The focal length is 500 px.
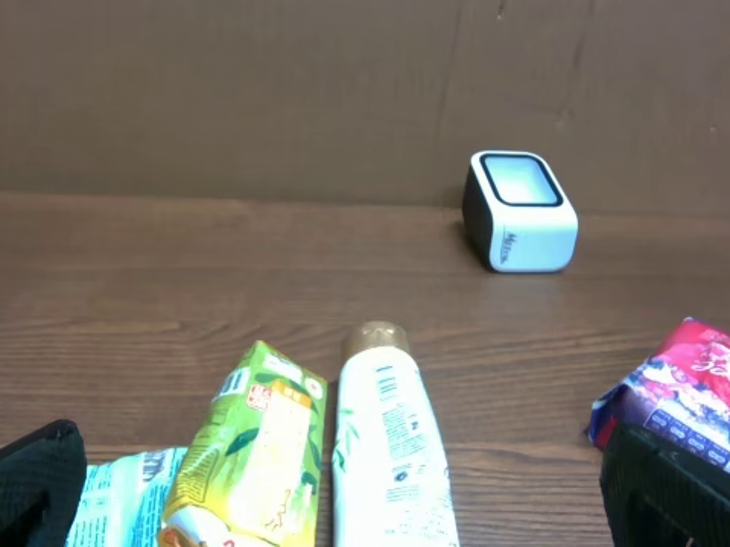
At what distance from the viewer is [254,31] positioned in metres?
0.530

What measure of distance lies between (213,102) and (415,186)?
0.866ft

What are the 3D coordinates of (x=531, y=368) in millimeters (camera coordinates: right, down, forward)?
(126, 72, 384)

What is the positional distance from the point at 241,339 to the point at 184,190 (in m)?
0.308

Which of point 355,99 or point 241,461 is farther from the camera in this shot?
point 355,99

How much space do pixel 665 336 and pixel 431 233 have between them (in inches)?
9.79

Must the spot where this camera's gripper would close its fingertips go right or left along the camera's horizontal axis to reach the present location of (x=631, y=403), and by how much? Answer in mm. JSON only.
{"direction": "right", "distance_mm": 162}

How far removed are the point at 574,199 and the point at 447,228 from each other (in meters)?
0.194

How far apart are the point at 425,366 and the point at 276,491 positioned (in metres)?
0.171

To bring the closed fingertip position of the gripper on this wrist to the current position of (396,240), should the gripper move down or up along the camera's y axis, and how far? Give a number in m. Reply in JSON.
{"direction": "up", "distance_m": 0.070}

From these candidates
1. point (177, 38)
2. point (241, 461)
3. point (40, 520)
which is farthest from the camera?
point (177, 38)

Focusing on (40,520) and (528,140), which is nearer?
(40,520)

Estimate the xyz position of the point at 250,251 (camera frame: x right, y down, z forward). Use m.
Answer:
(-0.118, -0.023, 0.501)

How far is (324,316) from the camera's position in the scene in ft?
1.366

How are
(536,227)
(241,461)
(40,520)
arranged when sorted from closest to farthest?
(40,520) < (241,461) < (536,227)

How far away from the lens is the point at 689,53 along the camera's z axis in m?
0.581

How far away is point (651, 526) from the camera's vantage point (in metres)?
0.079

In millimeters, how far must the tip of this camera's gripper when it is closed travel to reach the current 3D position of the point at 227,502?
148

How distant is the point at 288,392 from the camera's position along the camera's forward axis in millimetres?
270

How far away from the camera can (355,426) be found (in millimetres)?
274

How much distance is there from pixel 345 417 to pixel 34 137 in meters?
0.536

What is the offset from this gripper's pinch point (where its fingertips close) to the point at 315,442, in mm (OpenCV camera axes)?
(-20, 56, 166)

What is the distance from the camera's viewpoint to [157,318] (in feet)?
1.285

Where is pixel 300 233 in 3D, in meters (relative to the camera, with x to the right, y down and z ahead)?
(-0.072, -0.045, 0.545)

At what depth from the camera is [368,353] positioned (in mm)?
303

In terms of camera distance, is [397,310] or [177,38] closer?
[397,310]

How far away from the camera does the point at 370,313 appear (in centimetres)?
42.5
